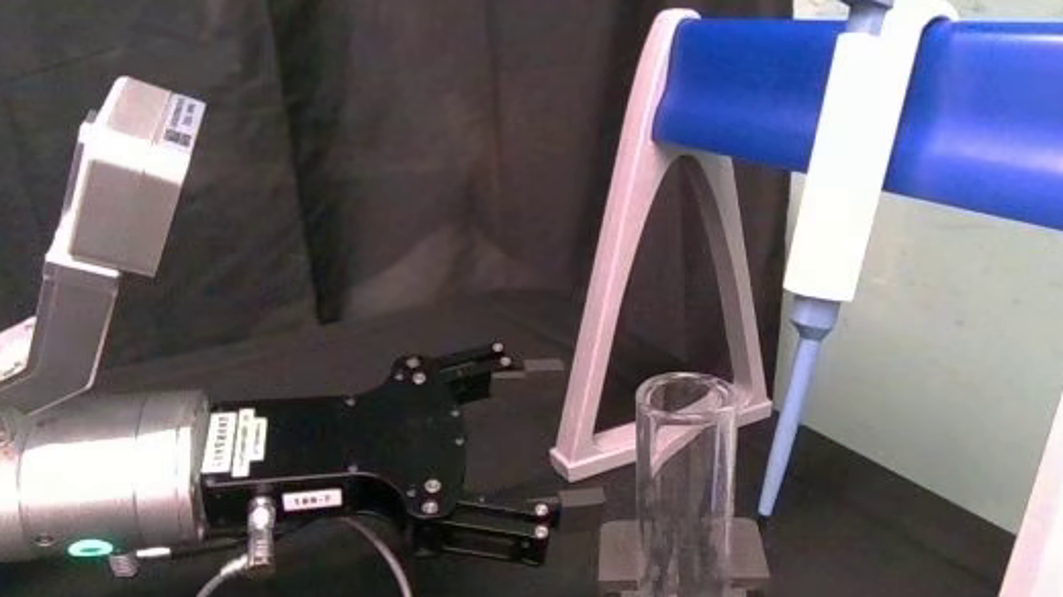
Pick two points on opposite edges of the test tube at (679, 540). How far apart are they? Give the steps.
True span ≈ 1.5 cm
Endpoints: (641, 541), (728, 540)
Span in pixels = √((728 − 641)² + (541 − 540)²) = 87 px
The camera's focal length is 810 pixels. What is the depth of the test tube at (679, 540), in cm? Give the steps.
Depth = focal length × true span ÷ span in pixels = 810 × 1.5 ÷ 87 = 14.0 cm
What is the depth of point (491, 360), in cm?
37.4
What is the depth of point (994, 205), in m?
0.286
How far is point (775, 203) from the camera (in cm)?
85.0
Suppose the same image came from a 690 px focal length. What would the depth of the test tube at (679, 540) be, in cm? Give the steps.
Depth = focal length × true span ÷ span in pixels = 690 × 1.5 ÷ 87 = 11.9 cm
